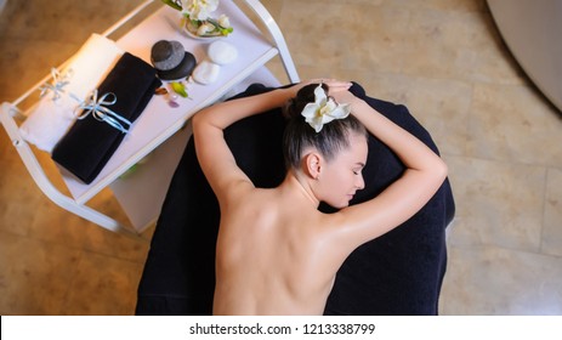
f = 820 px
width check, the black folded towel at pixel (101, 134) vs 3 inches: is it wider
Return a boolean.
True
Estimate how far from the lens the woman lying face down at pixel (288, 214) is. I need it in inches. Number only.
80.9
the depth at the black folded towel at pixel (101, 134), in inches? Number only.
91.0
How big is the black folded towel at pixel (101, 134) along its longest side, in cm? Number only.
37.4
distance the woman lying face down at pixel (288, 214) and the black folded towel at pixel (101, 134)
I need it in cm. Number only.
62.3
